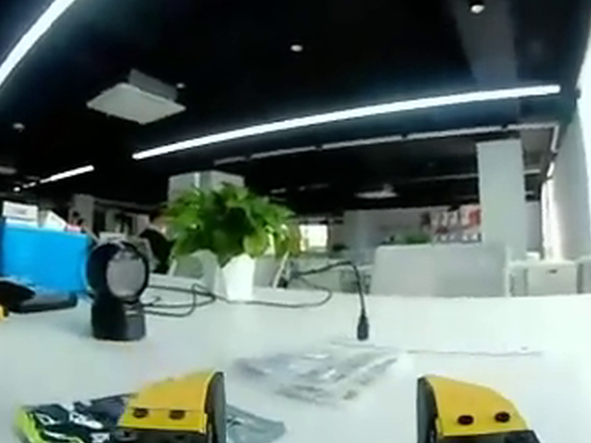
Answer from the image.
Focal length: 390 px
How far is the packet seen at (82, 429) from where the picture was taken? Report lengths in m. About 0.203 metres
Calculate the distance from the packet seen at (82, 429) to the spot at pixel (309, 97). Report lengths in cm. About 411.9 centimetres
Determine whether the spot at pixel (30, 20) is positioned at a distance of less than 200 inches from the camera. Yes
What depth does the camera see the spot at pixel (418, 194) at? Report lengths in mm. About 5260 millimetres
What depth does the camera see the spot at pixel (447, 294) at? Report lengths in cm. About 107.3 centimetres
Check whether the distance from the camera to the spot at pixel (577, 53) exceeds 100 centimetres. Yes
